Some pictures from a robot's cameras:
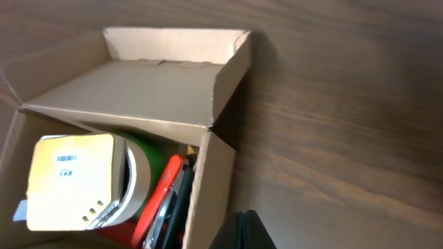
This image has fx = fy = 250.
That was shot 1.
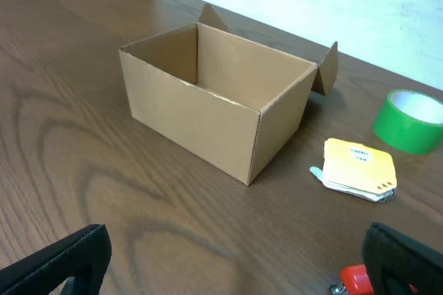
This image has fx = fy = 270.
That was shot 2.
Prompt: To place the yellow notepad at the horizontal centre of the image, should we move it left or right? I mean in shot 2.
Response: Left.

